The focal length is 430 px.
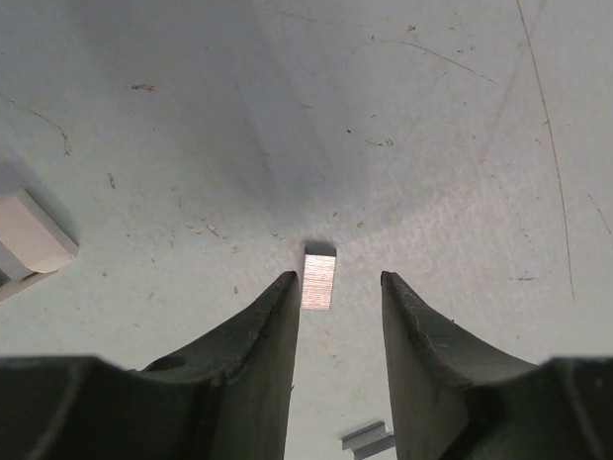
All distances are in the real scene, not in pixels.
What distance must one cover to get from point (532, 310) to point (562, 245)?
0.110ft

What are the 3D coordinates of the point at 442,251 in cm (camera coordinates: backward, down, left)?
(-16.9, 0.9, -5.5)

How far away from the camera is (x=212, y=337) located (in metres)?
0.090

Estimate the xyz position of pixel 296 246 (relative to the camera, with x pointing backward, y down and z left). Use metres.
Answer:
(-0.170, 0.007, 0.004)

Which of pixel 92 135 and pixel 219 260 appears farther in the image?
pixel 219 260

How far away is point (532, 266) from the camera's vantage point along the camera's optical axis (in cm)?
17.1

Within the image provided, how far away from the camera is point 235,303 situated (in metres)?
0.185

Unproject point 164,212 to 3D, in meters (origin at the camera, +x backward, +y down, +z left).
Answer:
(-0.166, -0.007, 0.053)

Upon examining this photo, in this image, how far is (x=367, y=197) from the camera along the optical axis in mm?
159

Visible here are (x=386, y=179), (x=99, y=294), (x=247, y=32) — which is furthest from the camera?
(x=99, y=294)

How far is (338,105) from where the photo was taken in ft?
0.471

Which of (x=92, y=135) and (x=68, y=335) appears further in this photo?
(x=68, y=335)

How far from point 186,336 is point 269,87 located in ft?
0.380

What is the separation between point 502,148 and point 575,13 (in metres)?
0.047

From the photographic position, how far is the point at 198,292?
18.3 centimetres

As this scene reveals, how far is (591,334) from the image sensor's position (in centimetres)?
18.7

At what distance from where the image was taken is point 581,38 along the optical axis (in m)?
0.129

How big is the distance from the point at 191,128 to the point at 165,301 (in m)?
0.077

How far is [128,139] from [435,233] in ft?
0.388

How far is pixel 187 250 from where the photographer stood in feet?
0.568

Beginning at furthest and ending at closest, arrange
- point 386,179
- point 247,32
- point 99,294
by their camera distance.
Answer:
1. point 99,294
2. point 386,179
3. point 247,32

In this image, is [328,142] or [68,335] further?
[68,335]
